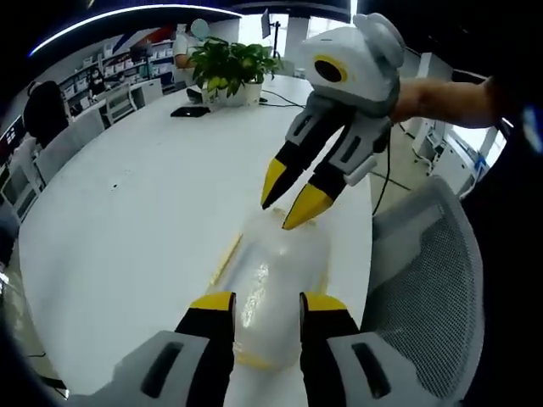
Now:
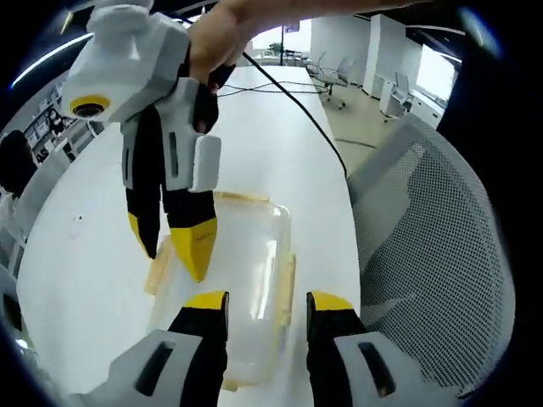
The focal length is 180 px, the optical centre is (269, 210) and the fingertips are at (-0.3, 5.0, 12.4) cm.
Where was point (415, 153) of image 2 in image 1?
[434, 212]
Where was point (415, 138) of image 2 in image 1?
[438, 201]
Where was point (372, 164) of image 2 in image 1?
[397, 212]
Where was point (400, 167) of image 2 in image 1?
[419, 220]
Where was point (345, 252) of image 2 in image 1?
[361, 277]
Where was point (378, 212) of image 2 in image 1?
[393, 252]
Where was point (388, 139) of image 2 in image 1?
[417, 194]
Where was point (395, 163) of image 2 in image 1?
[417, 215]
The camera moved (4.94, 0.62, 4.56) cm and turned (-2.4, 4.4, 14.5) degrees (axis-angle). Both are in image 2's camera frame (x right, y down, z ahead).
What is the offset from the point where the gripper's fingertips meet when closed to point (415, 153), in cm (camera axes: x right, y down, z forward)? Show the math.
Same point in image 1: (434, 212)
Lens distortion: too large to triangulate
Depth ≈ 17.2 cm
Right of the camera ≈ 19.6 cm
Down from the camera ≈ -7.5 cm
From the fingertips = (right, down, depth) - fingertips = (19.6, -7.5, 17.2) - (-0.3, 5.0, 12.4) = (19.9, -12.5, 4.8) cm
Between the fingers? no
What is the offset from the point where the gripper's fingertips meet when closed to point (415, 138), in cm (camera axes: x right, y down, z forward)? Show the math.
Same point in image 1: (438, 201)
Lens distortion: too large to triangulate
Depth ≈ 16.9 cm
Right of the camera ≈ 19.9 cm
Down from the camera ≈ -9.7 cm
From the fingertips = (right, down, depth) - fingertips = (19.9, -9.7, 16.9) - (-0.3, 5.0, 12.4) = (20.2, -14.7, 4.5) cm
Between the fingers? no
